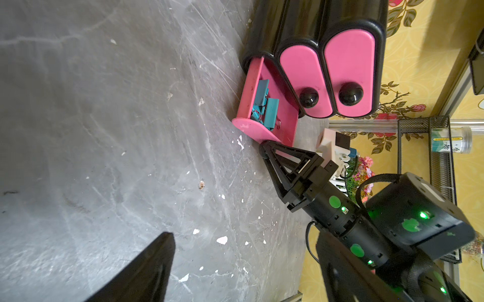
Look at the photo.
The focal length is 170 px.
Need to align with the black knob at pixel x=352, y=90: what's my horizontal and vertical correction?
1) left by 14 cm, down by 5 cm 2) left by 14 cm, up by 5 cm 3) right by 14 cm, up by 5 cm 4) right by 14 cm, down by 5 cm
3

would 20 cm of forward travel leave the gripper short of the black knob at pixel x=352, y=90
1) Yes 2) No
2

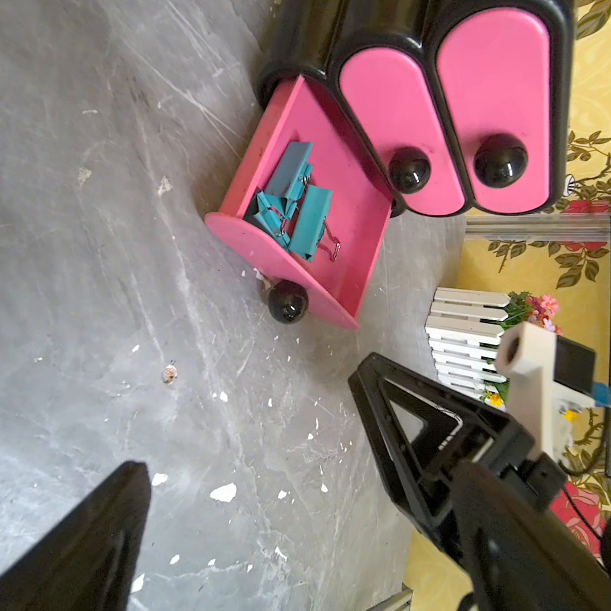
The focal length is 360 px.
Need to align with the black knob at pixel x=499, y=163: what's my horizontal and vertical correction?
1) left by 12 cm, up by 5 cm 2) right by 12 cm, down by 5 cm 3) left by 12 cm, down by 5 cm 4) right by 12 cm, up by 5 cm
4

would 30 cm of forward travel leave the gripper short of the black knob at pixel x=499, y=163
1) No 2) Yes
1

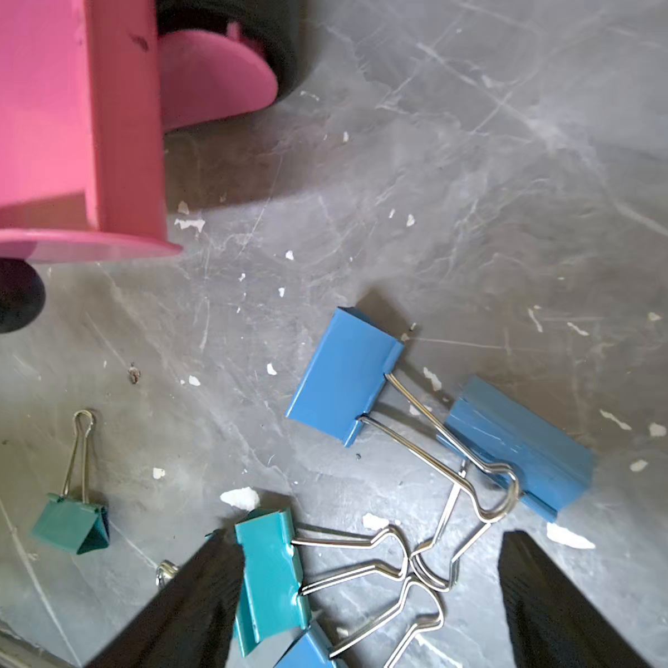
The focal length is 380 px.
Need to align with the blue clip at pixel x=358, y=353: what's my horizontal and vertical correction (centimetres)? Roughly is fine.
left by 0 cm, up by 1 cm

would 17 cm of forward travel leave the gripper short of the blue clip at pixel x=358, y=353
1) No 2) Yes
1

